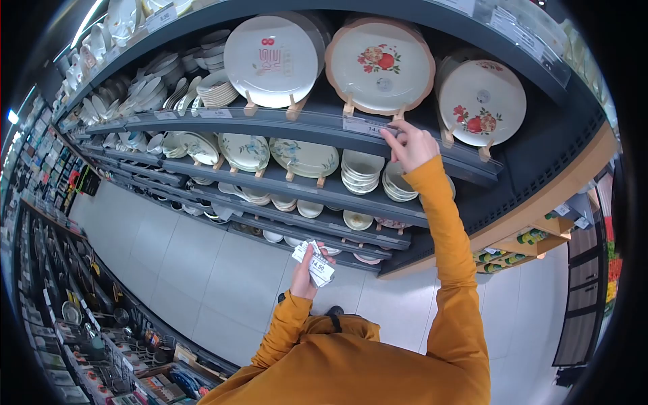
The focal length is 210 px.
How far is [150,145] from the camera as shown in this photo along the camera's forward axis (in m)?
0.756

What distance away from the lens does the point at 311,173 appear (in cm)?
65.8

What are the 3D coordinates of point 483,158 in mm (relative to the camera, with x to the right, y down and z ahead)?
(375, -107, 331)

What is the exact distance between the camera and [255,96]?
1.346 feet

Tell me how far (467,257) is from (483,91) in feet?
1.064

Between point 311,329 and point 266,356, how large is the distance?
184 millimetres

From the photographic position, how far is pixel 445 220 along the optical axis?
11.17 inches

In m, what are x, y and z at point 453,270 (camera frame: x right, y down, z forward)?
(0.254, 0.115, 0.296)

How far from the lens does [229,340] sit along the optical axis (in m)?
1.309

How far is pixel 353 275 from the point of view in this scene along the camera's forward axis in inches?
57.62

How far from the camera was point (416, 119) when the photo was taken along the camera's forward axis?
42.0 centimetres

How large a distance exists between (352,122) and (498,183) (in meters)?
0.354

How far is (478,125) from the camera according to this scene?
1.041 feet

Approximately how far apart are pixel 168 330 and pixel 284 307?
1.724 metres

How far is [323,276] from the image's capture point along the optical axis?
420mm

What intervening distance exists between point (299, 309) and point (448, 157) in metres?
0.442

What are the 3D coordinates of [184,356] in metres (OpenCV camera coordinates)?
(-0.999, 1.175, 1.063)

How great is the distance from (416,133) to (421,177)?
0.229 ft
